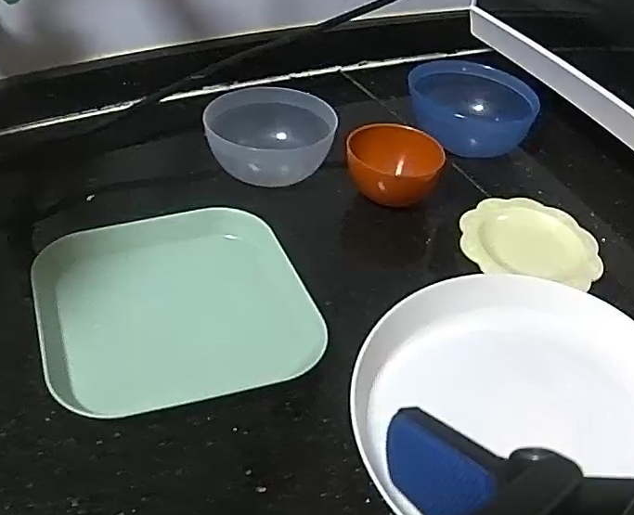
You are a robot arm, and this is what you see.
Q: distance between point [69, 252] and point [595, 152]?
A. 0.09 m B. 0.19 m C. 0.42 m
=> C.
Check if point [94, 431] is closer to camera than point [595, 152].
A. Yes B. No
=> A.
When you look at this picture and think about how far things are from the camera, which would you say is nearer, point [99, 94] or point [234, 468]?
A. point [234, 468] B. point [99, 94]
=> A.
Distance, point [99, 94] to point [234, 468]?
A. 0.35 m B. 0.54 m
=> A.
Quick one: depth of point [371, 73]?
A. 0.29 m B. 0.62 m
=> B.
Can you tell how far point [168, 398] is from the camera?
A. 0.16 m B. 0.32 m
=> B.
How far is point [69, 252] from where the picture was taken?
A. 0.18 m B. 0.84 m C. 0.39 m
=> C.
